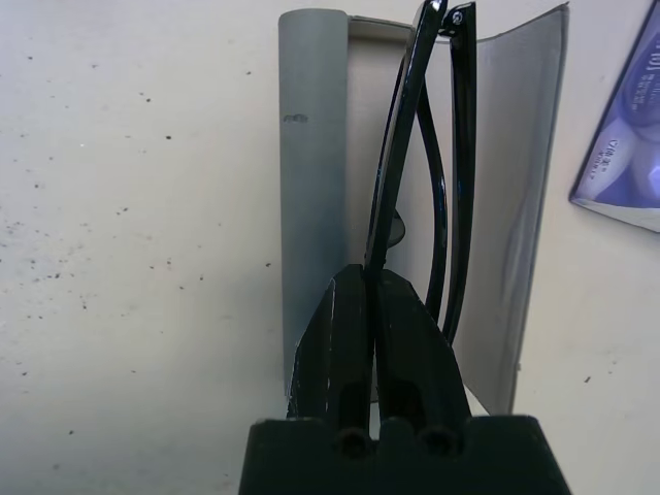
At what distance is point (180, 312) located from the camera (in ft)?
0.546

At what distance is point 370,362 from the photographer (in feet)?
0.289

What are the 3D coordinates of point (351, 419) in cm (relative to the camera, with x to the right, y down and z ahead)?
(0.5, 3.2, 7.5)

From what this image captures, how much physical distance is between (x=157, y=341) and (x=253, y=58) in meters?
0.119

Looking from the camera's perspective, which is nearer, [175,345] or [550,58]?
[550,58]

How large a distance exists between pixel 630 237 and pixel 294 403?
21.8cm

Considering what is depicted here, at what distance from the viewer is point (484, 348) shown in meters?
0.164

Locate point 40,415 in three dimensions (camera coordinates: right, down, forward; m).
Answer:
(-0.117, 0.069, 0.164)

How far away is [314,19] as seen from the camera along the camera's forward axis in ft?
0.431

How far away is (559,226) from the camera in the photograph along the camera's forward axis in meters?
0.200

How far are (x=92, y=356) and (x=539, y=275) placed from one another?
8.26 inches

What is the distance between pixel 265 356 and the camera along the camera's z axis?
7.11 inches

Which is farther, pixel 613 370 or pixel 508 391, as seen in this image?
pixel 613 370

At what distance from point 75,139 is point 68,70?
2.3 cm

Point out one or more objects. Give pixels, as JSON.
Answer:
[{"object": "folded black sunglasses", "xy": [429, 155]}]

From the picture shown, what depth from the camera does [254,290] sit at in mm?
171

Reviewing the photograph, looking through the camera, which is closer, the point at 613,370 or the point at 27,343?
the point at 27,343

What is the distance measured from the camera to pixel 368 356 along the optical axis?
0.088 metres
